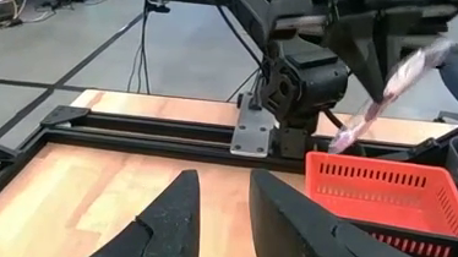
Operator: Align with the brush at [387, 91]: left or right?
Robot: Right
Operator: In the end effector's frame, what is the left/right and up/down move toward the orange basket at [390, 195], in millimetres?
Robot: 227 millimetres to the right, 189 millimetres down
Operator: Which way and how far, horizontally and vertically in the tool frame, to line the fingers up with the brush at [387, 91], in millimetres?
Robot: 160 millimetres to the right, 40 millimetres down
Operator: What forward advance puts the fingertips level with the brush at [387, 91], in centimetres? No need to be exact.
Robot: Approximately 22 centimetres
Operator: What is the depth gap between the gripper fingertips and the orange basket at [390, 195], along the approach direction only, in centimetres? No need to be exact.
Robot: Approximately 30 centimetres
